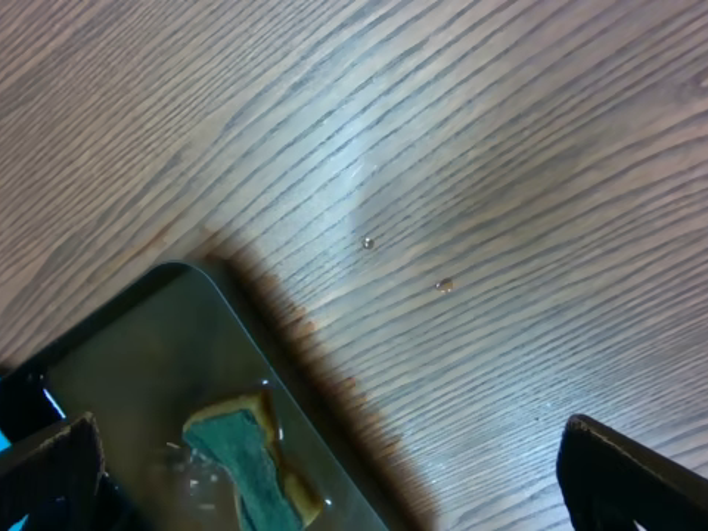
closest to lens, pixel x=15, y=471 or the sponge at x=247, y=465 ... pixel x=15, y=471
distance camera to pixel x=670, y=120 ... 0.239 meters
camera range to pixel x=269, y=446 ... 0.285 meters
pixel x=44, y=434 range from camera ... 0.078 meters
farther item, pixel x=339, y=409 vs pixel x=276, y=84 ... pixel x=339, y=409
